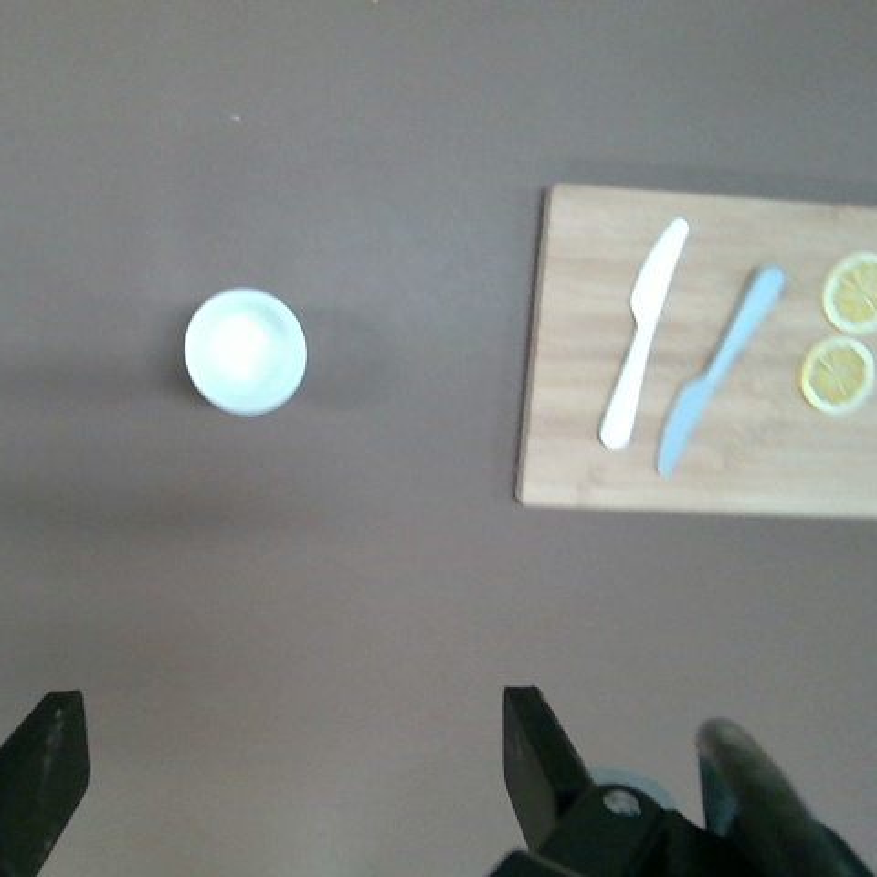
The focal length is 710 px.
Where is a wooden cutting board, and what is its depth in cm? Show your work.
Position in the image: (764, 455)
Opposite edges: (717, 513), (730, 199)
Apparent size = √((730 - 717)² + (513 - 199)²) = 314 px
Physical size ≈ 23.8 cm
Distance from the camera = focal length · physical size / apparent size = 710 · 23.8 / 314 = 53.8 cm
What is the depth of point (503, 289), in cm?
52.6
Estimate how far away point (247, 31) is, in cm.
48.4
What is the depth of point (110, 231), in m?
0.50
